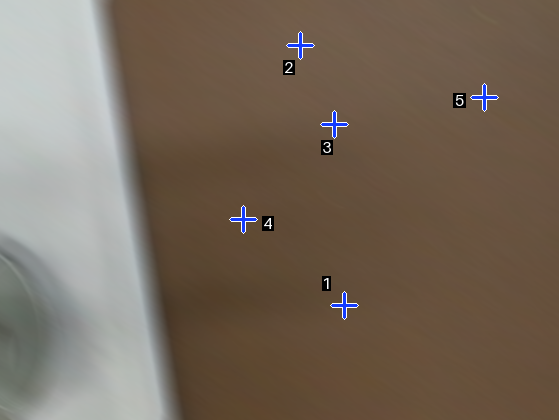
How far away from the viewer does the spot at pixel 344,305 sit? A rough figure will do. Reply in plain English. From the lens, the spot at pixel 344,305 is about 0.55 metres away.
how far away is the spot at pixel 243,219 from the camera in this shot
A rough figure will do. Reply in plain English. Relative to the camera, the spot at pixel 243,219 sits at a depth of 0.55 metres.
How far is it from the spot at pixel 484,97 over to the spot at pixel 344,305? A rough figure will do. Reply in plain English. The direct distance between the spot at pixel 484,97 and the spot at pixel 344,305 works out to 0.20 metres.
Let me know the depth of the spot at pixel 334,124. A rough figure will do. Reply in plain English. The spot at pixel 334,124 appears at a camera distance of 0.53 metres.
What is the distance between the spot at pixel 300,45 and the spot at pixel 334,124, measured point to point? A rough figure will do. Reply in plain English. A straight line from the spot at pixel 300,45 to the spot at pixel 334,124 would be 0.06 metres long.
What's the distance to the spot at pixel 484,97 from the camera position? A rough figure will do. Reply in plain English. In this image, the depth of the spot at pixel 484,97 is roughly 0.52 metres.
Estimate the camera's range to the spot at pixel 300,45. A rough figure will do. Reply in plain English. The spot at pixel 300,45 appears at a camera distance of 0.52 metres.
